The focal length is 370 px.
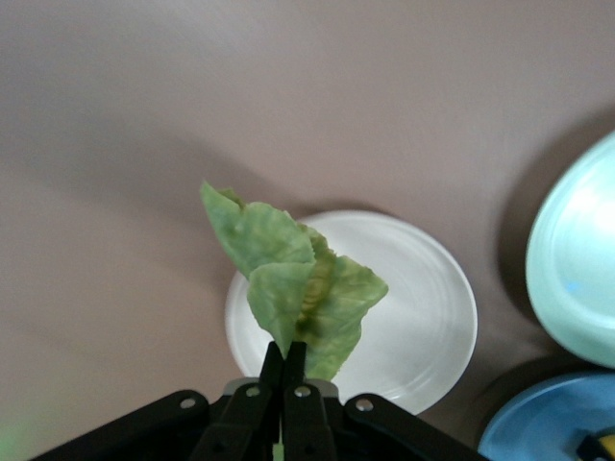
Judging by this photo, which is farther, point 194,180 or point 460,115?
point 194,180

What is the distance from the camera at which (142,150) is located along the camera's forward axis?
0.289 metres

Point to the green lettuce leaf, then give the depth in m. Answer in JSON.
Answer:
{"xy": [297, 284], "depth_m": 0.147}

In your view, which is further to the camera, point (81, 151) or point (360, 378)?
point (360, 378)

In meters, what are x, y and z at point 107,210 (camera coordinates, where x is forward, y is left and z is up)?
(0.308, 0.169, 0.020)

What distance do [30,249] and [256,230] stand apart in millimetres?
283

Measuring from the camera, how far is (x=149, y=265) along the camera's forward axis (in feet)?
1.051

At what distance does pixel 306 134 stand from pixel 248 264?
0.150 m

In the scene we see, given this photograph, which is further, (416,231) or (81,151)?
(81,151)

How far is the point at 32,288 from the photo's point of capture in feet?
1.109

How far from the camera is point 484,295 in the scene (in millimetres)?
301

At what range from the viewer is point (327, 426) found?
94 mm

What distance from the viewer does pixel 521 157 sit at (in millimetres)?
267

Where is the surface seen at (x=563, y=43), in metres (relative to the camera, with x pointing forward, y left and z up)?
(0.243, -0.167, 0.126)

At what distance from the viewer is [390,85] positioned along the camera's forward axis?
0.854ft

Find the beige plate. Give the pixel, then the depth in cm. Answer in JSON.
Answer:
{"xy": [423, 307], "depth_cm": 30.0}

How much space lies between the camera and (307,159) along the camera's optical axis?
28.1 cm

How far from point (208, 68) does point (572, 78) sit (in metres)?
0.251

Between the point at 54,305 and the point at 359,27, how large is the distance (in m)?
0.353
